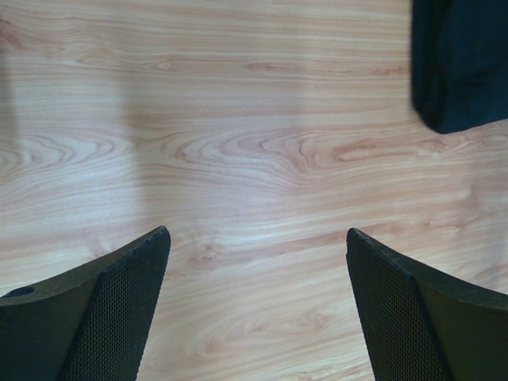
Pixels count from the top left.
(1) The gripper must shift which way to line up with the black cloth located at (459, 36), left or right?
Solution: right
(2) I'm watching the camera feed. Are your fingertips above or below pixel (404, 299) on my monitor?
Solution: above
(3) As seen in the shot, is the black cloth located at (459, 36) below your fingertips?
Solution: nope
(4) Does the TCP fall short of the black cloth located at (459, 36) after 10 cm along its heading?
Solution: yep
